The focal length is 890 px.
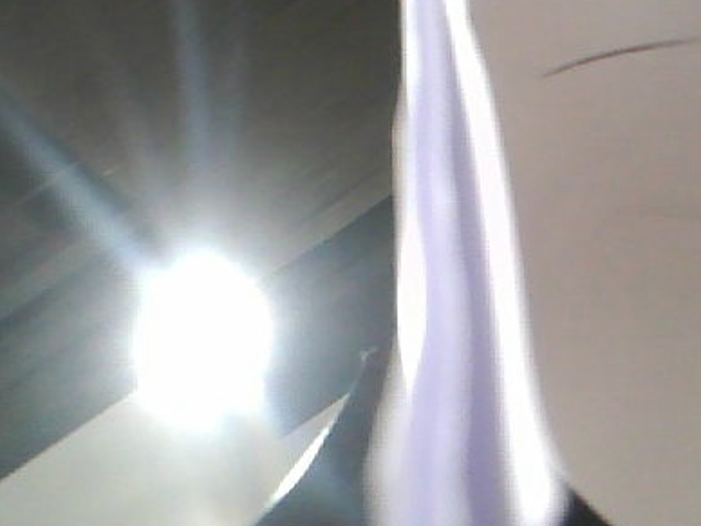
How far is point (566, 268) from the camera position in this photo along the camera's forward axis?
20.9cm

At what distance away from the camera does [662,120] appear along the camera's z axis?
0.197 m

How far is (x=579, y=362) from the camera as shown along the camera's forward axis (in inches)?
8.26

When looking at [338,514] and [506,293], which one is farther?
[506,293]

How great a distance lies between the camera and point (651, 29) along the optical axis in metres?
0.194

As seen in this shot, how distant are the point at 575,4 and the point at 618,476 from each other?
10.8 centimetres

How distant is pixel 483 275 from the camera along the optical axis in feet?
0.648

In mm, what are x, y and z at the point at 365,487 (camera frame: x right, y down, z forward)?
(1, 21, 85)

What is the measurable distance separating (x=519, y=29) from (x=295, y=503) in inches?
5.73

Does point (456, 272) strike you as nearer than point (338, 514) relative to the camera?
No

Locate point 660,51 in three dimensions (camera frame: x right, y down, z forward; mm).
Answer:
(69, -47, 193)

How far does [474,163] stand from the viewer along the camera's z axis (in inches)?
8.13

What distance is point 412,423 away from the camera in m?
0.102

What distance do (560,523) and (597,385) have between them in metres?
0.137

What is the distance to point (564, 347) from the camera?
0.210 metres

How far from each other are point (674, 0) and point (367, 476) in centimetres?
14.9

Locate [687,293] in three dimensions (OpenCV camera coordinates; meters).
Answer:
(0.078, 0.007, 0.205)

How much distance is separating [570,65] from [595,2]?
1.5 centimetres

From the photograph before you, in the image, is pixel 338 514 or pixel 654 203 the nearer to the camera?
pixel 338 514

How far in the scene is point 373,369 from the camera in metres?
0.110
